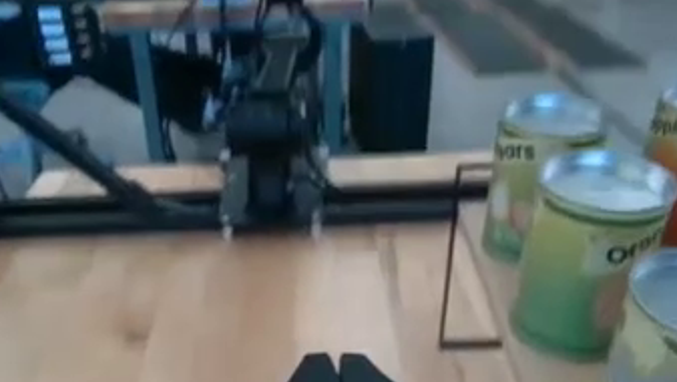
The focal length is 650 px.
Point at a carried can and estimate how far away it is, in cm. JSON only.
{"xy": [549, 125], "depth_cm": 39.9}
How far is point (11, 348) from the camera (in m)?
0.634
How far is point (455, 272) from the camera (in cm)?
70.1
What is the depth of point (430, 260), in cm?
72.3
